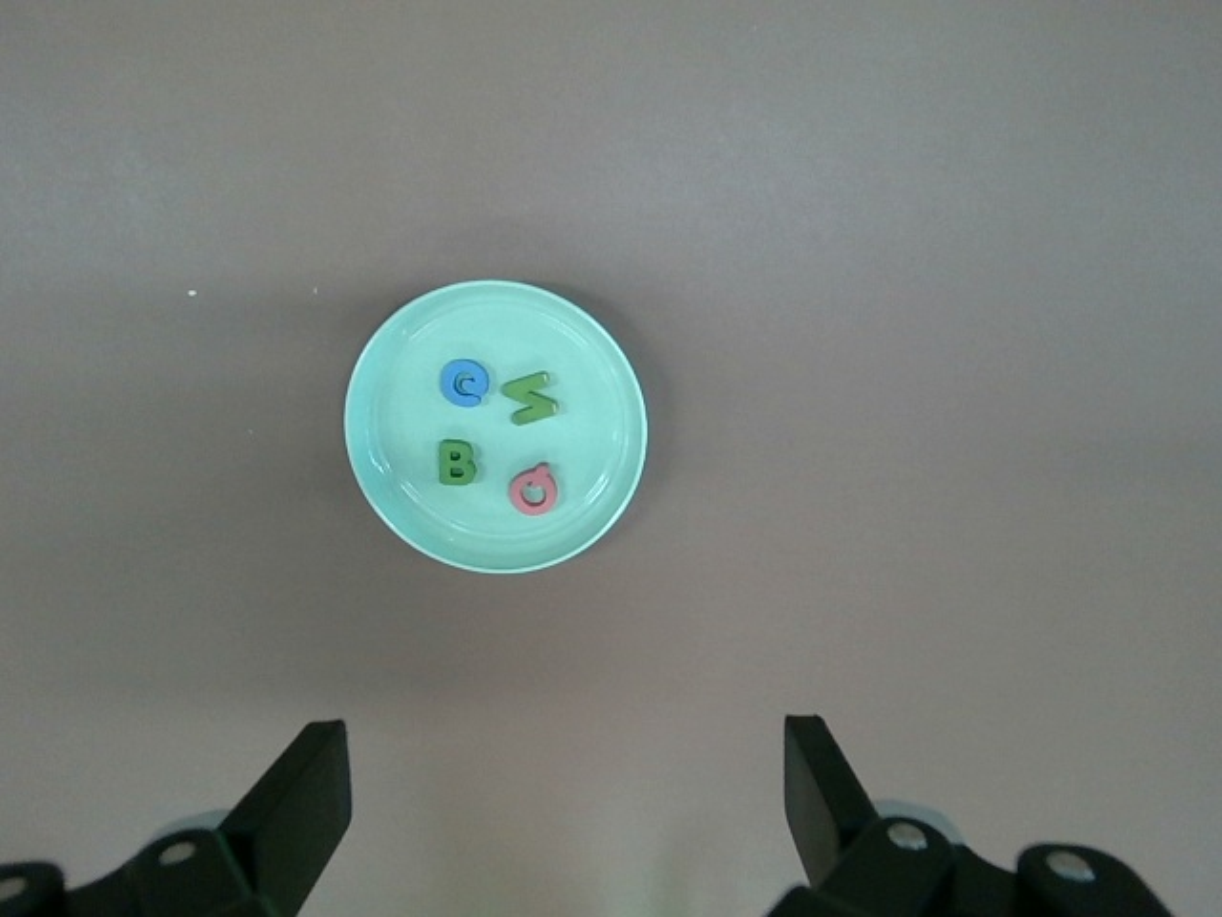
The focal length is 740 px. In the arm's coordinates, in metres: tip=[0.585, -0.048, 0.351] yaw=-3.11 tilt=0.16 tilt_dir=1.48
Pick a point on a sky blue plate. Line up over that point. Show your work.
Sky blue plate: at (499, 428)
Going straight down, the gripper lands at: (603, 410)
Error right in the picture ≈ -0.071 m
Error up in the picture ≈ -0.014 m
Picture right, in the arm's axes = (cos(yaw), sin(yaw)) = (cos(-3.11), sin(-3.11)) = (-1.000, -0.032)
Picture up, in the arm's axes = (-sin(yaw), cos(yaw)) = (0.032, -1.000)
Move = error right × picture right + error up × picture up = -0.071 × (-1.000, -0.032) + (-0.014) × (0.032, -1.000) = (0.071, 0.016) m
New position = tip + move = (0.585, -0.048) + (0.071, 0.016) = (0.656, -0.032) m
Length of the move = √(0.071² + 0.016²) = 0.073 m
Lined up before moving (within 0.02 m)? 0.073 ≥ 0.02, so no
